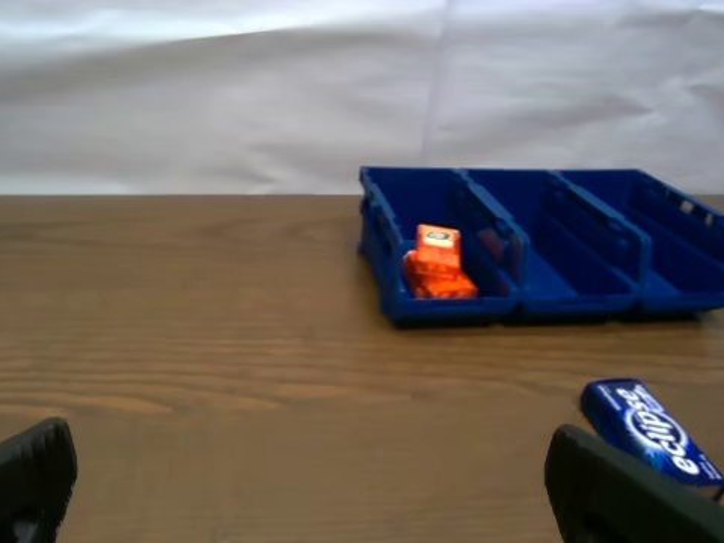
With respect to the gripper tips, the lateral displacement of the orange candies at (438, 260) is 9 cm to the right.
With respect to the gripper tips, the lateral displacement of the blue pack at (653, 435) is 20 cm to the right.
To be level with the orange candies at (438, 260), the gripper must still advance 30 cm.
The distance between the lens and the blue pack at (653, 435) is 28 cm.
